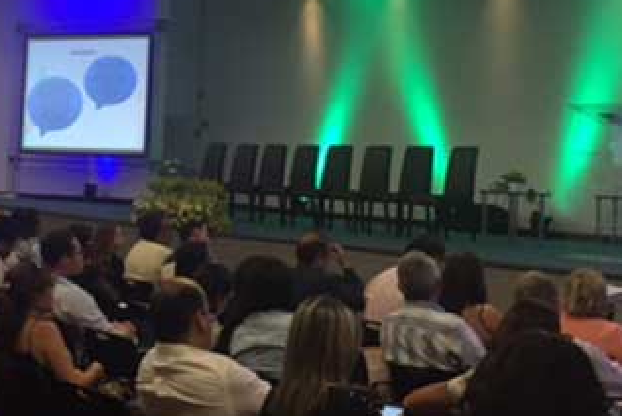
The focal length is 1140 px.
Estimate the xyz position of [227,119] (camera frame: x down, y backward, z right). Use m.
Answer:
(-1.24, -15.90, -1.17)

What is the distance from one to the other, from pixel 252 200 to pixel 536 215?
3431 millimetres

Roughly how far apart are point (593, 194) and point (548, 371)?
32.3ft

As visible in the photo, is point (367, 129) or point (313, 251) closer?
point (313, 251)

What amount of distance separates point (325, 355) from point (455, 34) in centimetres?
1050

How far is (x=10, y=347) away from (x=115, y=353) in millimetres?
798

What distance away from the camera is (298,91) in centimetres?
1495

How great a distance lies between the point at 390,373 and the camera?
15.1ft

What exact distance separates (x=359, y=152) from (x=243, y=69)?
2367 mm

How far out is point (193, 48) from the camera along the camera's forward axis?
16.3m

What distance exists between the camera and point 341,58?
14.5m

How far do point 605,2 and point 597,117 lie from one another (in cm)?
140

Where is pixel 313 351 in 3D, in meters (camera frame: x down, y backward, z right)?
(0.41, -3.27, 0.00)

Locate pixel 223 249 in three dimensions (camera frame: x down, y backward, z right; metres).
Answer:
(0.40, -10.89, -0.84)

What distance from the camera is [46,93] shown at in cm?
1496

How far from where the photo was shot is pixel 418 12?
13.7 m

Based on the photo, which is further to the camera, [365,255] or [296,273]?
[365,255]

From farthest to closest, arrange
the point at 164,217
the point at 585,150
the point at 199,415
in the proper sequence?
the point at 585,150 > the point at 164,217 > the point at 199,415

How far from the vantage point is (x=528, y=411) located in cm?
272

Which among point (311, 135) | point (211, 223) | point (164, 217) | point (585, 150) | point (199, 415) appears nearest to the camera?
point (199, 415)

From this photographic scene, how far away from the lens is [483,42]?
517 inches

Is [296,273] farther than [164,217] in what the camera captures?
No

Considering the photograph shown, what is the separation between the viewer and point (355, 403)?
3138 millimetres
